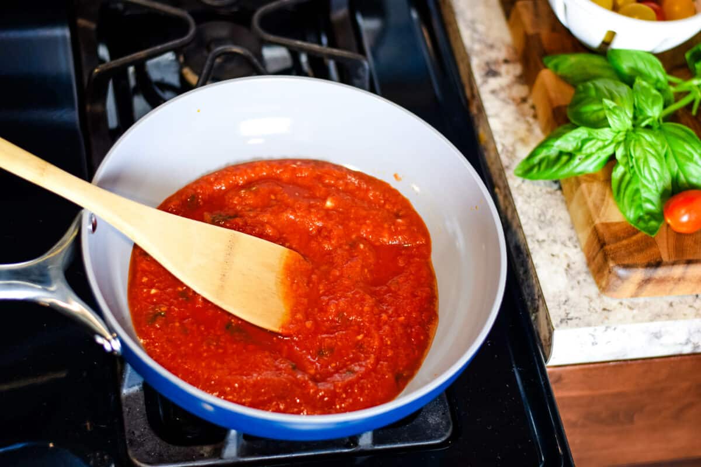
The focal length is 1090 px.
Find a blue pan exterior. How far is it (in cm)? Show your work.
Pixel: (277, 427)
Edges: (128, 362), (437, 396)
Size in the image = √((437 − 128)² + (396 − 362)²) = 311 px
True size ≈ 17.6 cm
Distance = focal length × true size / size in the image = 1090 × 17.6 / 311 = 61.7 cm
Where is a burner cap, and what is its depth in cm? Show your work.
Pixel: (214, 41)
Edges: (180, 62), (259, 41)
Size in the image = √((259 − 180)² + (62 − 41)²) = 82 px
True size ≈ 6.2 cm
Distance = focal length × true size / size in the image = 1090 × 6.2 / 82 = 82.4 cm
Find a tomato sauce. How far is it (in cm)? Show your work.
Pixel: (323, 292)
Edges: (132, 313), (433, 273)
Size in the image = √((433 − 132)² + (313 − 273)²) = 304 px
True size ≈ 19.4 cm
Distance = focal length × true size / size in the image = 1090 × 19.4 / 304 = 69.6 cm
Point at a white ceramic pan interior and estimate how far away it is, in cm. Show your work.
Pixel: (330, 139)
Edges: (116, 143), (502, 237)
Size in the image = √((502 − 116)² + (237 − 143)²) = 397 px
True size ≈ 27.4 cm
Distance = focal length × true size / size in the image = 1090 × 27.4 / 397 = 75.2 cm
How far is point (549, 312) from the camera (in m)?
0.737
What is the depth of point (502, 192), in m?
0.802
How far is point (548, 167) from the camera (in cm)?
75.7
